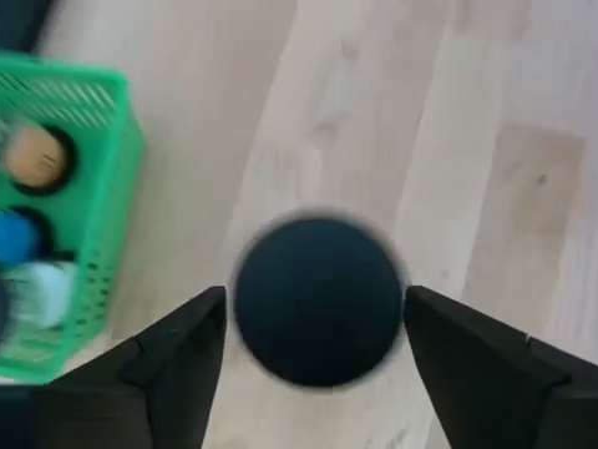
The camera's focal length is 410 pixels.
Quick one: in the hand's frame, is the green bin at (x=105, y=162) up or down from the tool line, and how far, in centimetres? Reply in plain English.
For the arm to point straight at the green bin at (x=105, y=162), its up/down shift in the gripper's own frame is 2.1 centimetres up.
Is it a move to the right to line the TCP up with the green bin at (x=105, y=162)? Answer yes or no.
no
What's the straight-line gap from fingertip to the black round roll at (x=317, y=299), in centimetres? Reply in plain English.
The black round roll at (x=317, y=299) is located 1.2 centimetres from the end effector's fingertips.
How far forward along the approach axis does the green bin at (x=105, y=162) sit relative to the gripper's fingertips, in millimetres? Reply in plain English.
The approach-axis offset between the TCP and the green bin at (x=105, y=162) is 83 millimetres.
